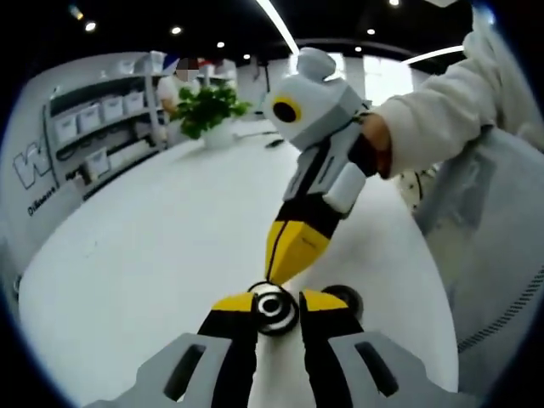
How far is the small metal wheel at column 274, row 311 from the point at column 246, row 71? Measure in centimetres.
564.0
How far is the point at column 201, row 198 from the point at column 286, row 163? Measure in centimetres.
22.9
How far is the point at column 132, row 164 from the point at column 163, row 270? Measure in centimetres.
247.6
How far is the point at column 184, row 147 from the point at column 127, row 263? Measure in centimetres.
94.8
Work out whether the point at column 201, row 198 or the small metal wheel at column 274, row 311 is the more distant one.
point at column 201, row 198
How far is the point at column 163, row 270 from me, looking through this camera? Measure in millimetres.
187
